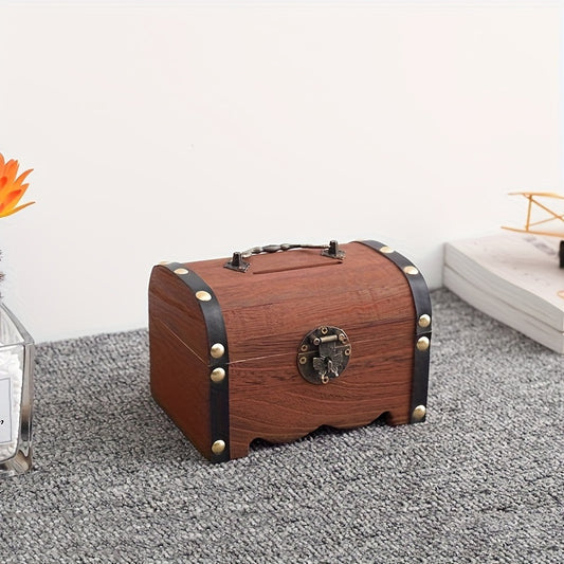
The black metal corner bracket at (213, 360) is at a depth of 97.2 cm.
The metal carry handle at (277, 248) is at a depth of 105.1 cm.
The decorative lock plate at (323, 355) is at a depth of 99.9 cm.
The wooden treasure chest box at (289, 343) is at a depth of 99.3 cm.
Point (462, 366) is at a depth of 114.9 cm.
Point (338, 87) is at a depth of 122.0 cm.
